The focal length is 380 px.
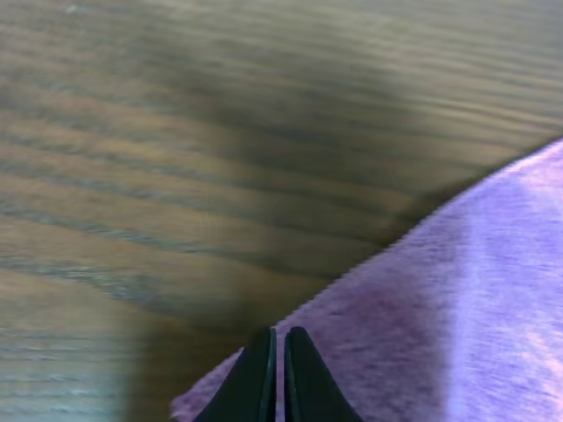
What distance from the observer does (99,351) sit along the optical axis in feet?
0.35

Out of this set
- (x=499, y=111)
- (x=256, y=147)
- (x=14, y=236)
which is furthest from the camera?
(x=499, y=111)

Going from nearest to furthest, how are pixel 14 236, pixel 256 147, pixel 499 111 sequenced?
pixel 14 236 < pixel 256 147 < pixel 499 111

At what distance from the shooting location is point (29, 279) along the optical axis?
0.357ft

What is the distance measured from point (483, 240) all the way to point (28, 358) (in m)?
0.15

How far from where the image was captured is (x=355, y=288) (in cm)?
12.3

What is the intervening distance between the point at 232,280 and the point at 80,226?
5.0 cm

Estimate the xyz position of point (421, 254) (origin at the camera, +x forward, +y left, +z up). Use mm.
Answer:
(130, -48, -15)

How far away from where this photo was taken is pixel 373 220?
0.442ft

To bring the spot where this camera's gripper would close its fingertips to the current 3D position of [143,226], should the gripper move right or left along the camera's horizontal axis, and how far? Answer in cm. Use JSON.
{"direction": "left", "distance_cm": 4.2}

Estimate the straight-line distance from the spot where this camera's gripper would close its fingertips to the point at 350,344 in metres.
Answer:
0.03

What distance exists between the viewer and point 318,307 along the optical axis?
0.12 metres

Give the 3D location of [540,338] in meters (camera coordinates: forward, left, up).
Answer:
(0.128, -0.088, -0.043)

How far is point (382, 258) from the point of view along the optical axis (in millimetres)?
129

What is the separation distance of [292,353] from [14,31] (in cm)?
14.6

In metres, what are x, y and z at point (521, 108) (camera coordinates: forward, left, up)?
(0.166, -0.105, 0.045)

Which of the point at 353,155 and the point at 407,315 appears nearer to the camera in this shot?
the point at 407,315

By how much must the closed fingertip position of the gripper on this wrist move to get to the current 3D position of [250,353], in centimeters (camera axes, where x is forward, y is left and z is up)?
(-1.8, 0.5, 0.5)

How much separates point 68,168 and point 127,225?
27 mm

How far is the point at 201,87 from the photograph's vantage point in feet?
0.46

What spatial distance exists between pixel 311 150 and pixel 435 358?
0.08 metres

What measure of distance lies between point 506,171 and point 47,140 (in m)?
0.17

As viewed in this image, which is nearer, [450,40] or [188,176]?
[188,176]

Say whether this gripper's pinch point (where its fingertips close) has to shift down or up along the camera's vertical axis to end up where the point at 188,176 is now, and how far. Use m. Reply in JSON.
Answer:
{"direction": "up", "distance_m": 0.046}

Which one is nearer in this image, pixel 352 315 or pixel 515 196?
pixel 352 315

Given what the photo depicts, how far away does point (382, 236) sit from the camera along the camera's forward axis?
134 mm

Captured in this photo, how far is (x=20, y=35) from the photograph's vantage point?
0.13 metres
